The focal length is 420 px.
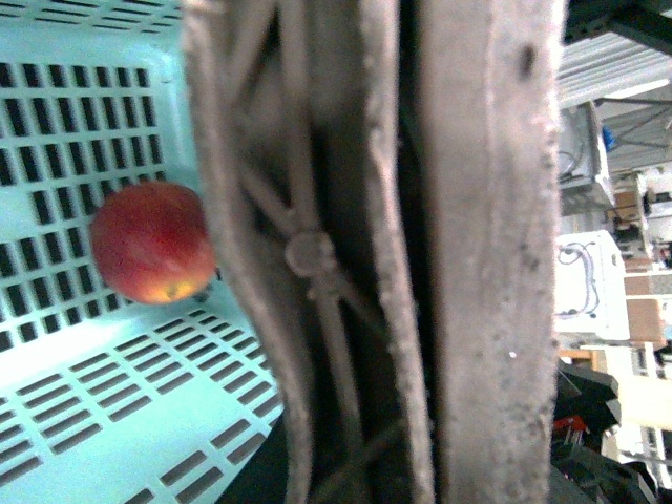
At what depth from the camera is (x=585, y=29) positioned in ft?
1.974

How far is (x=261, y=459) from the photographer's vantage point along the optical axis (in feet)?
0.201

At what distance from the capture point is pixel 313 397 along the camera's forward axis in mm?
60
